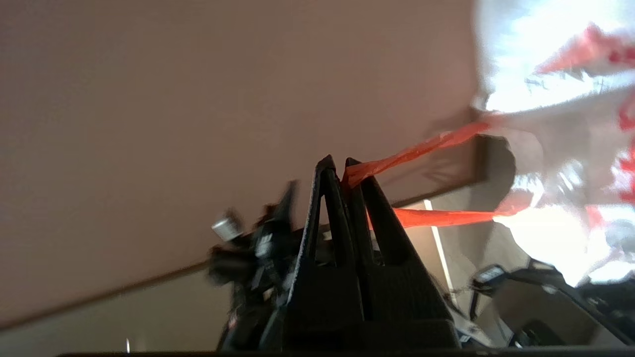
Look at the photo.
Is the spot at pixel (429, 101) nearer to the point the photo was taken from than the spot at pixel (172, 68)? no
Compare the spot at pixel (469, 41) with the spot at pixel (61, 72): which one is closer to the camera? The spot at pixel (61, 72) is nearer the lens.
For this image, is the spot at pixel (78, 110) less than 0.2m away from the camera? no
